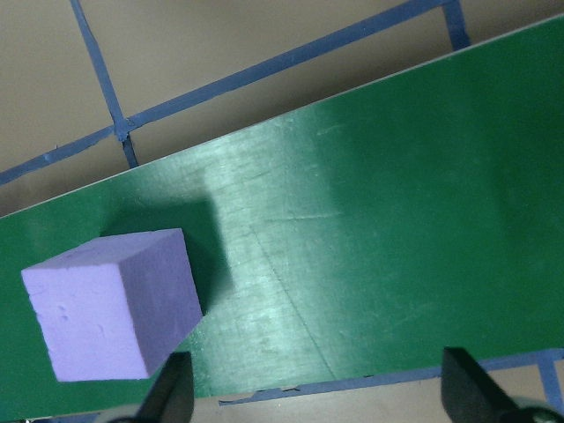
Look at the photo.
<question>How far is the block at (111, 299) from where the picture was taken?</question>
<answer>It's about 190 mm away.</answer>
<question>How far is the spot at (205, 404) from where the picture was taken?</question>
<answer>It's about 356 mm away.</answer>
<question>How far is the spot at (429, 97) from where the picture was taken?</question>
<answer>It's about 191 mm away.</answer>
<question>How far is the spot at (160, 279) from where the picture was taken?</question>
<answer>It's about 214 mm away.</answer>
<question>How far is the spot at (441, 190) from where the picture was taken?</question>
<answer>It's about 199 mm away.</answer>
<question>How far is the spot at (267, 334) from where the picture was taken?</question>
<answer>It's about 238 mm away.</answer>
